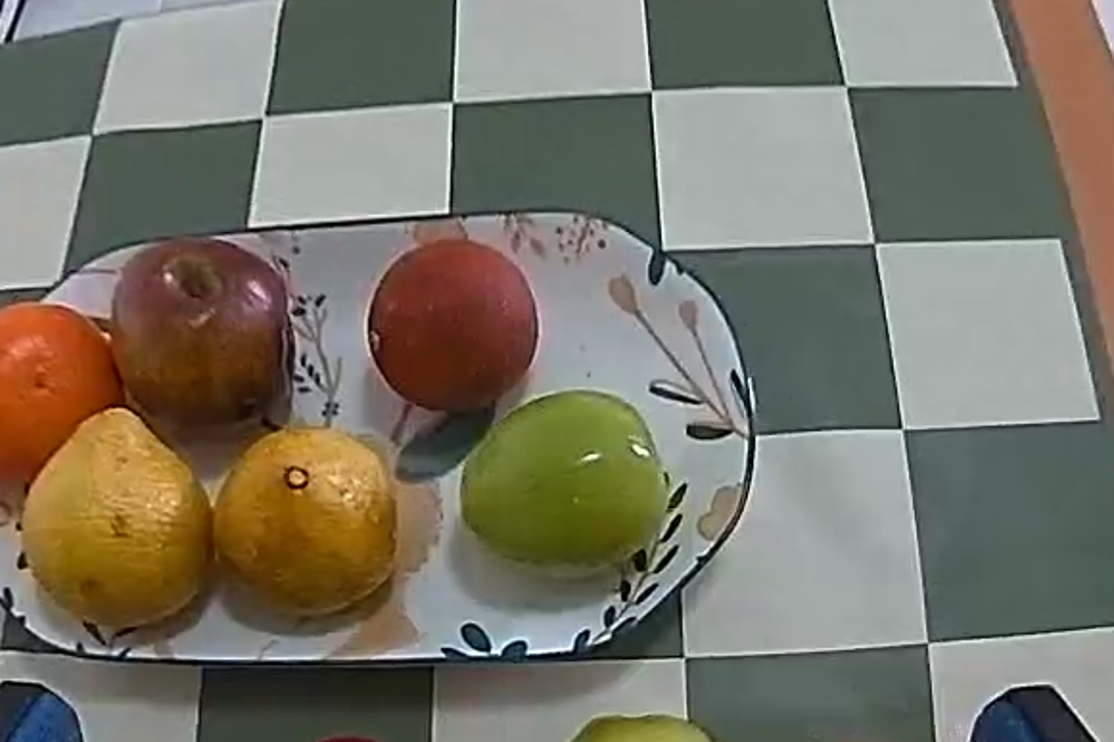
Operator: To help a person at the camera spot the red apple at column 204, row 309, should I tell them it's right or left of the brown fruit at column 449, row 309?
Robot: left
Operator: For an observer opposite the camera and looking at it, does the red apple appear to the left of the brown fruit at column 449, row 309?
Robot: no
